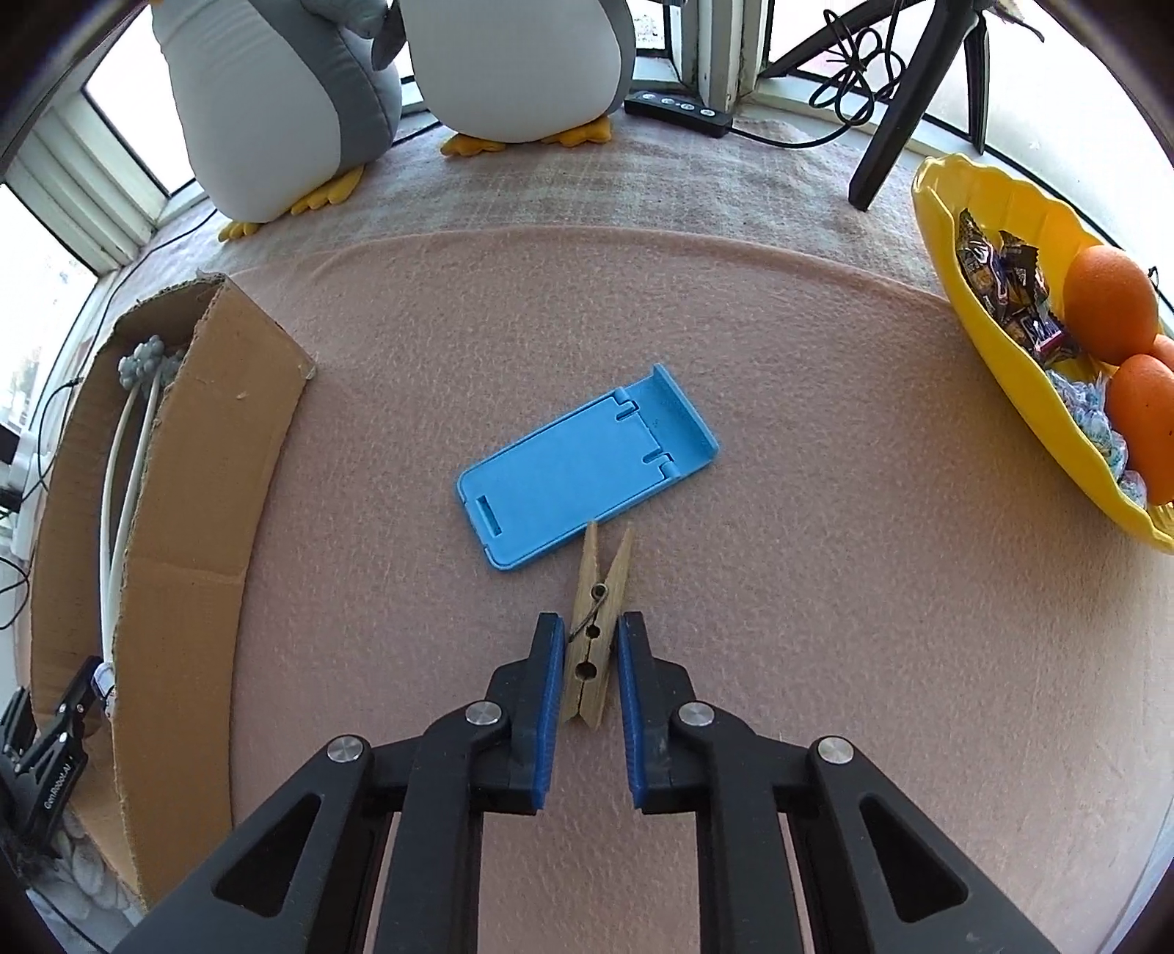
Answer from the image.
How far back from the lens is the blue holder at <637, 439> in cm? 13.9
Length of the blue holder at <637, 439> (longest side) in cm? 7.7
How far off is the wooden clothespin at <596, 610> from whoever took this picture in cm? 12.4
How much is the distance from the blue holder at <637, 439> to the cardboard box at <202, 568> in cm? 16.0
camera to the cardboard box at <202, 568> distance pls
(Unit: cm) 11.7
